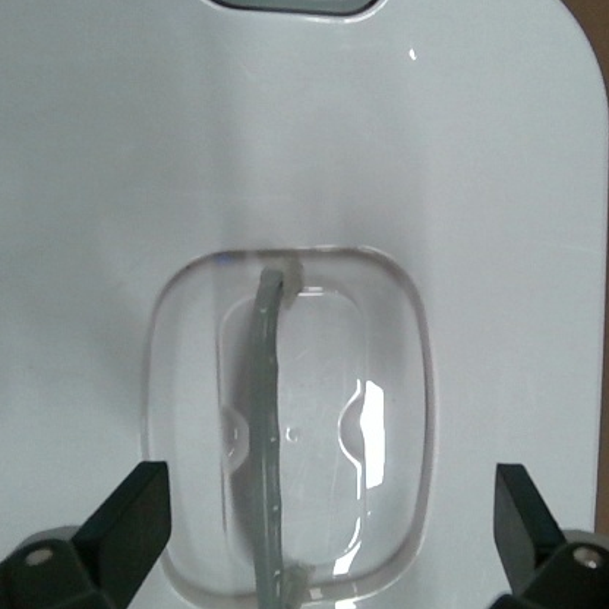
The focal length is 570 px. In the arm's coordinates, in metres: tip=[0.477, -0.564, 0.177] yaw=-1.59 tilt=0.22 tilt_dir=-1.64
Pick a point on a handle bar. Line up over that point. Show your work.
Handle bar: pixel (261, 420)
Where the gripper would land: (314, 445)
Gap right in the picture ≈ -0.019 m
Gap up in the picture ≈ 0.012 m
Picture right, in the arm's axes = (cos(yaw), sin(yaw)) = (cos(-1.59), sin(-1.59)) = (-0.019, -1.000)
Picture up, in the arm's axes = (-sin(yaw), cos(yaw)) = (1.000, -0.019)
Move = gap right * picture right + gap up * picture up = -0.019 * (-0.019, -1.000) + 0.012 * (1.000, -0.019) = (0.012, 0.019) m
Target = tip + move = (0.477, -0.564) + (0.012, 0.019) = (0.489, -0.545) m
Length of the move = sqrt(0.012^2 + 0.019^2) = 0.022 m
Lined up already (within 0.02 m)? 0.022 >= 0.02, so no
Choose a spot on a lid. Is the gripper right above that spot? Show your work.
Lid: pixel (85, 189)
Where the gripper would land: (314, 445)
Gap right in the picture ≈ -0.069 m
Gap up in the picture ≈ 0.091 m
Picture right, in the arm's axes = (cos(yaw), sin(yaw)) = (cos(-1.59), sin(-1.59)) = (-0.019, -1.000)
Picture up, in the arm's axes = (-sin(yaw), cos(yaw)) = (1.000, -0.019)
Move = gap right * picture right + gap up * picture up = -0.069 * (-0.019, -1.000) + 0.091 * (1.000, -0.019) = (0.092, 0.067) m
Target = tip + move = (0.477, -0.564) + (0.092, 0.067) = (0.569, -0.497) m
Length of the move = sqrt(0.092^2 + 0.067^2) = 0.114 m
Lined up (within 0.02 m)? 0.114 >= 0.02, so no
